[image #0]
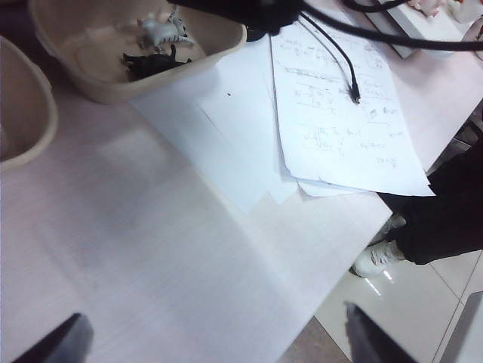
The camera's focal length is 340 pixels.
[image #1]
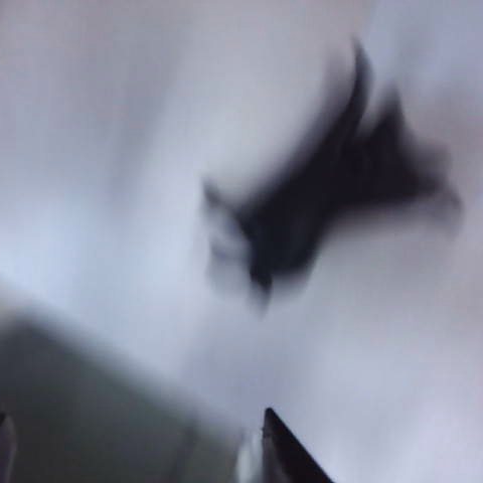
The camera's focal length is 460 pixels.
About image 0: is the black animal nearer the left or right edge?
left
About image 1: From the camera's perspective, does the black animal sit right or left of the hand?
right
